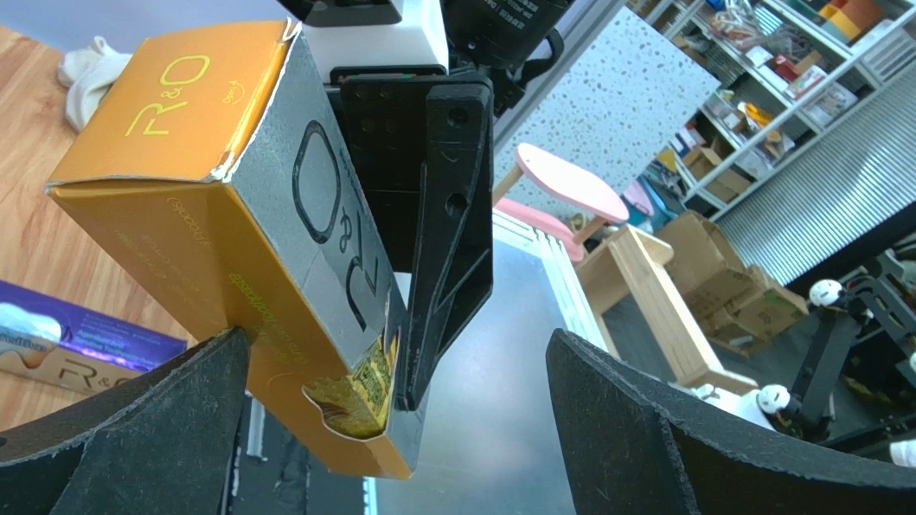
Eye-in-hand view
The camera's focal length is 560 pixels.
[request] What's the camera's distance to the purple carton near <21, 333> (inches)?
[reply] 14.7
[request] Determine whether the purple carton near <21, 333> is positioned to the right of the gripper in the frame.
[reply] no
